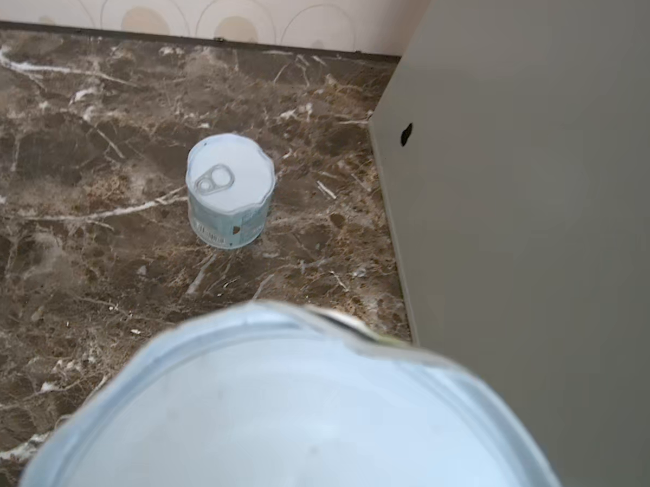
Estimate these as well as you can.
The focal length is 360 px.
> From where the camera stands, is the spot at pixel x=221, y=125 or the spot at pixel x=206, y=222 closer? Tell me briefly.
The spot at pixel x=206, y=222 is closer.
> What is the distance between the camera and the spot at pixel x=520, y=208? [mm] Tell me briefly.
I'd say 238 mm.
> Of the spot at pixel x=608, y=46 and the spot at pixel x=381, y=52, which one is farther from the camera? Tell me briefly.
The spot at pixel x=381, y=52, I'd say.
> Depth to the spot at pixel x=404, y=443, please. [mm] Tell me briefly.
It's roughly 87 mm from the lens.
> How far back from the lens is the spot at pixel x=220, y=218? [mm] Tell me briefly.
Its depth is about 288 mm.
> Estimate the distance that separates the spot at pixel x=221, y=125 and the spot at pixel x=608, y=46. [mm] Tell me briefly.
It's about 318 mm.
> If you stretched a string from the spot at pixel x=206, y=222 straight to the spot at pixel x=404, y=443, how long would it be? [mm] Tell me briefly.
~251 mm
